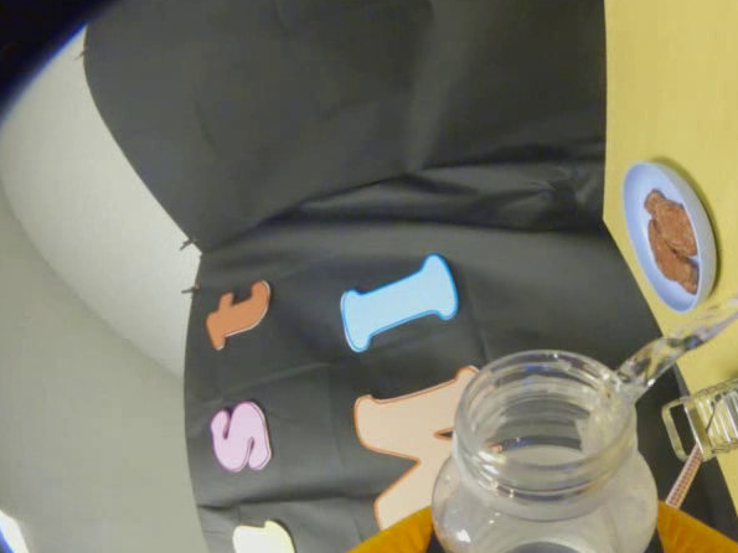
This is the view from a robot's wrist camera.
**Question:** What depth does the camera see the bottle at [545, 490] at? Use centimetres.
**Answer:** 7.0 cm

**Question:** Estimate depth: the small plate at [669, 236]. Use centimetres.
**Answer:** 39.5 cm

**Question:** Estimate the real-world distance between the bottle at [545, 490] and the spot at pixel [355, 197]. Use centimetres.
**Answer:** 127.6 cm

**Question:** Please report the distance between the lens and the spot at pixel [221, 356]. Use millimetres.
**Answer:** 1276 mm

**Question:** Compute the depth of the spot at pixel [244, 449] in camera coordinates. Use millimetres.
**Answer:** 1004 mm

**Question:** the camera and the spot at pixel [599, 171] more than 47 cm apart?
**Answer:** yep

